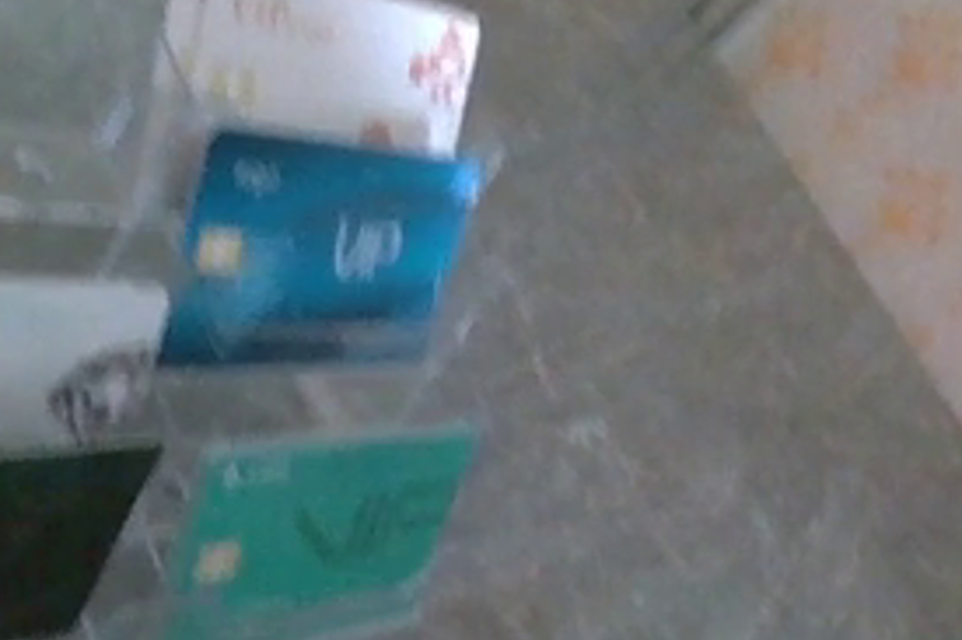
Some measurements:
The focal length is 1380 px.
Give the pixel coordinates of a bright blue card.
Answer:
323,246
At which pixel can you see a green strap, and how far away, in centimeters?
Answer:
no green strap in this image
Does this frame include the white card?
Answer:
yes
